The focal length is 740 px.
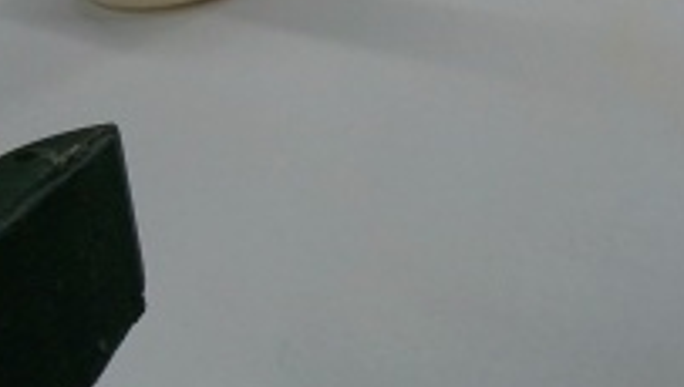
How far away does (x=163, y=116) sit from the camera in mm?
281

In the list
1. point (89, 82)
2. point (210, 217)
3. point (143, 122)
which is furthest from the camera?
point (89, 82)

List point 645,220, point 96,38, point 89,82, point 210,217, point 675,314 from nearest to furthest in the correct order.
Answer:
point 675,314, point 645,220, point 210,217, point 89,82, point 96,38

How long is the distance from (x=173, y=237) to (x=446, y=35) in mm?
143

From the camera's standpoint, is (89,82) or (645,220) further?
(89,82)

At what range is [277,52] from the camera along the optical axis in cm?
30.9

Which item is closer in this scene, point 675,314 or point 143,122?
point 675,314

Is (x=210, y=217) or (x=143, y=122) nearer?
(x=210, y=217)

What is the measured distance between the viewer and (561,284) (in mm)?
189

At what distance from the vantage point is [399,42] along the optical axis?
303mm

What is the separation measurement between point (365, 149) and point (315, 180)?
0.021 m

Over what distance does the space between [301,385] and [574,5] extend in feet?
0.702

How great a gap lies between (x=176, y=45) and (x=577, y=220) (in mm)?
196

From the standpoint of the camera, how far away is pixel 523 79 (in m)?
0.268

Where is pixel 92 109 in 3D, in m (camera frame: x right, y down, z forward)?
(-0.093, -0.032, 0.292)

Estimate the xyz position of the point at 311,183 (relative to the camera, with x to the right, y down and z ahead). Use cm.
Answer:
(-0.9, -0.3, 23.8)

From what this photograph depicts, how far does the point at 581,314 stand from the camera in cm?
18.0

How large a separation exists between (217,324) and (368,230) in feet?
0.163

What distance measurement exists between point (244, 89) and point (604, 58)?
0.140 meters

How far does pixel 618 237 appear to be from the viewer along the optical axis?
7.82 inches

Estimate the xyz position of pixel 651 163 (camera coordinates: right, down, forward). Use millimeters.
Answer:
(98, -9, 220)

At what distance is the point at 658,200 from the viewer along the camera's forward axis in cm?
20.7

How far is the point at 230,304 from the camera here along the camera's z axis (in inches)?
7.97
